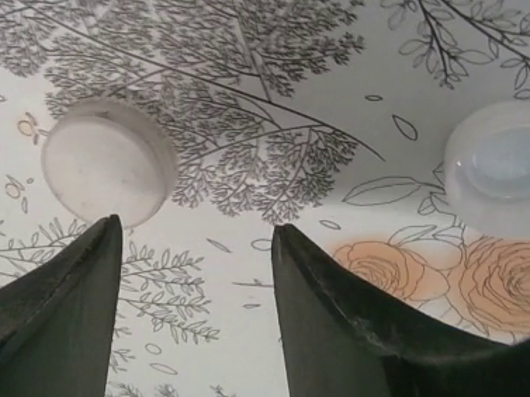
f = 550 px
Grasp planning: width of the small white bottle cap at x=107, y=162? Give it in centimeters. Leave out the unit. -> 4.0
What depth does the camera see the small white bottle cap at x=107, y=162 at? Give it in centimeters. Leave out the unit. -> 16.6
